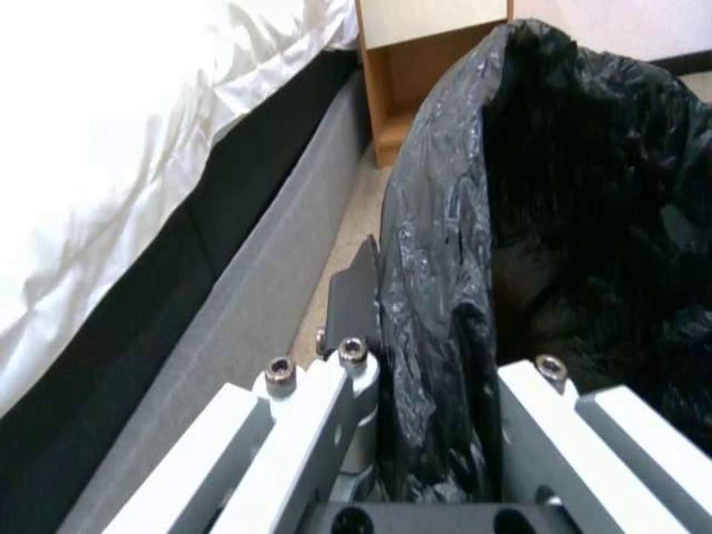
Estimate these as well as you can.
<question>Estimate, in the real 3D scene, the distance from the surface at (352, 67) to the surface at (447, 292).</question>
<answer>125.2 centimeters</answer>
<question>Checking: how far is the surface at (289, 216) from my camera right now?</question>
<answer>72.1 centimeters</answer>
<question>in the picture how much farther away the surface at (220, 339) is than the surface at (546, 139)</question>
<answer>36.7 centimeters</answer>
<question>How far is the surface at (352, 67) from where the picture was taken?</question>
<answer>124.1 centimeters</answer>
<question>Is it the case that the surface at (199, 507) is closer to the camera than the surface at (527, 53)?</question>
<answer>yes</answer>
